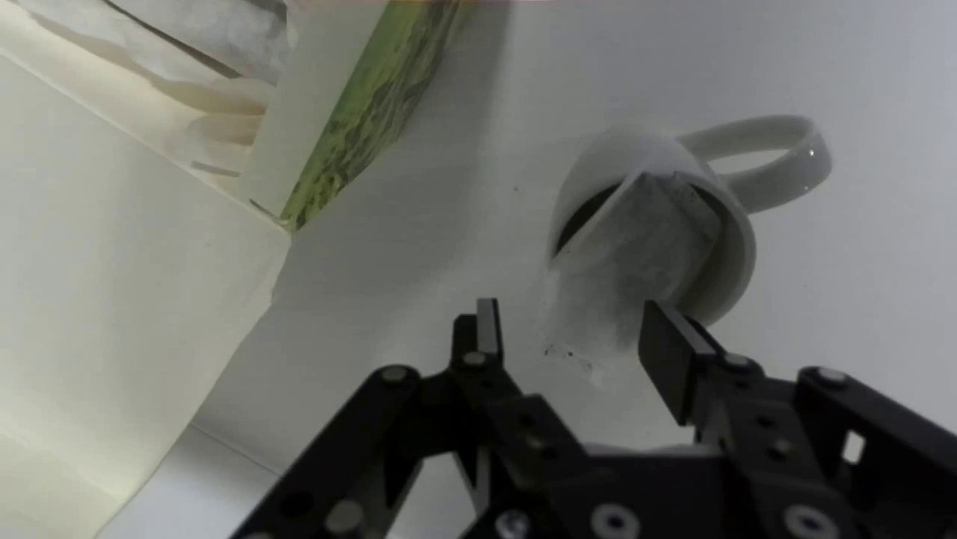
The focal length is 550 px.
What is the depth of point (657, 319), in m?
0.160
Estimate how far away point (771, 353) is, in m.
0.332
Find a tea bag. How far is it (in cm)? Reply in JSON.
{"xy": [632, 257], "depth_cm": 18.8}
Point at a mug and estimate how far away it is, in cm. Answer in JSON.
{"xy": [589, 192], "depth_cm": 19.2}
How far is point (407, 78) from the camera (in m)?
0.224
